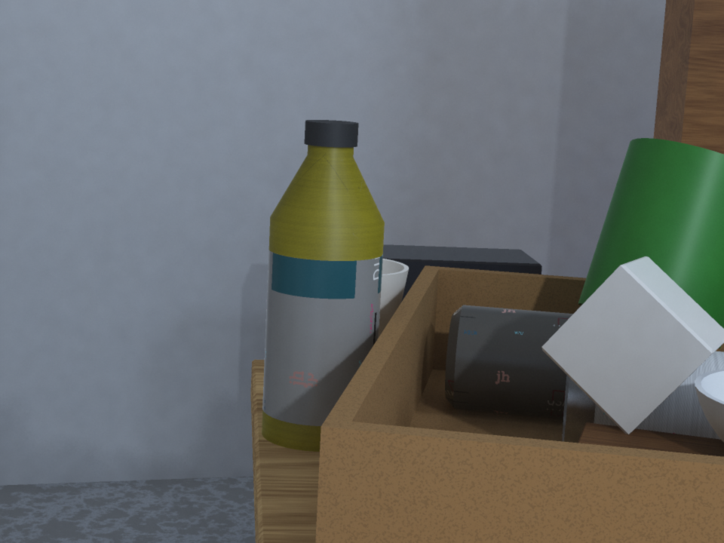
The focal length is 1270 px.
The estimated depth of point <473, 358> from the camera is 76.9 centimeters.
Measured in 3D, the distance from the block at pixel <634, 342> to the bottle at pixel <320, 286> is 17.6 centimeters.
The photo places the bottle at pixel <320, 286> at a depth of 69.8 centimeters.
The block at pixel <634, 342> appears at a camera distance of 61.9 centimeters.
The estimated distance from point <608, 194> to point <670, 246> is 275.7 centimeters.
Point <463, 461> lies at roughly 50.3 centimeters from the camera.
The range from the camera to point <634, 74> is 341.4 centimeters.
